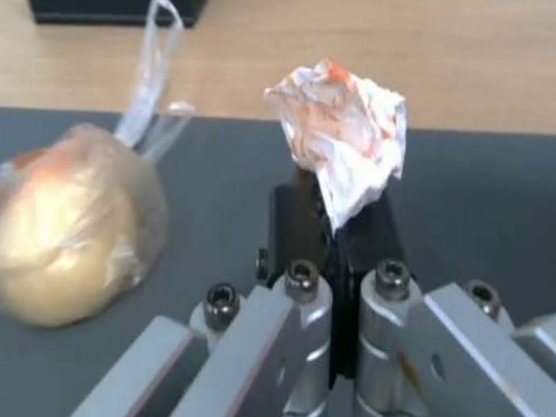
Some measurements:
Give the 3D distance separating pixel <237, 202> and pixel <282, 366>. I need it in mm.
184 millimeters.
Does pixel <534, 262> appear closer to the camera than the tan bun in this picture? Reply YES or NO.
NO.
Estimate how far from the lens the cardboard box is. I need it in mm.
I don't see a cardboard box.
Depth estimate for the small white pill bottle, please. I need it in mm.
I don't see any small white pill bottle in this image.
